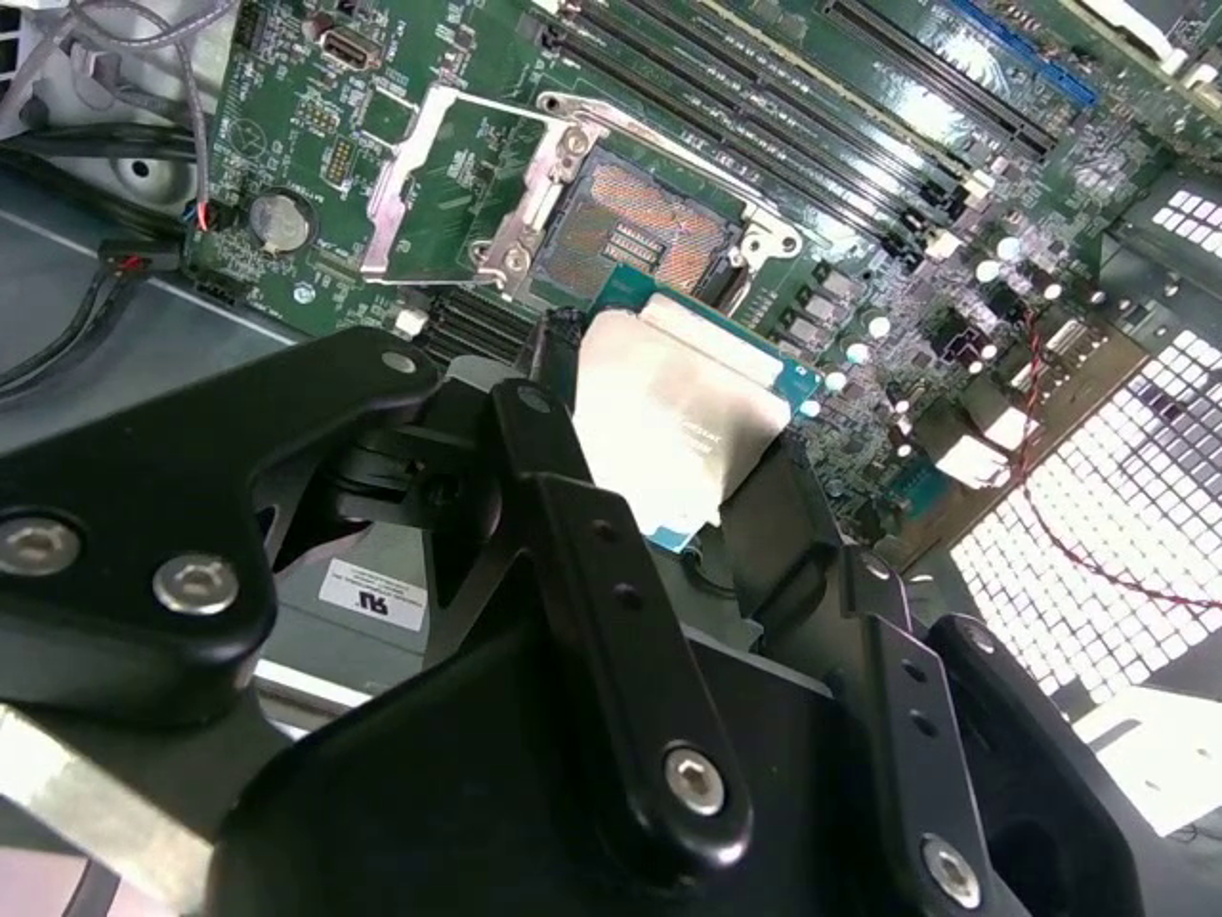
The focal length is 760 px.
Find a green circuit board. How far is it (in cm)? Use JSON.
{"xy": [913, 132], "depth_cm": 24.4}
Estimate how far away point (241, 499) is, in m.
0.073
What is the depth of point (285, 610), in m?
0.200
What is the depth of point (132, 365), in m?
0.238
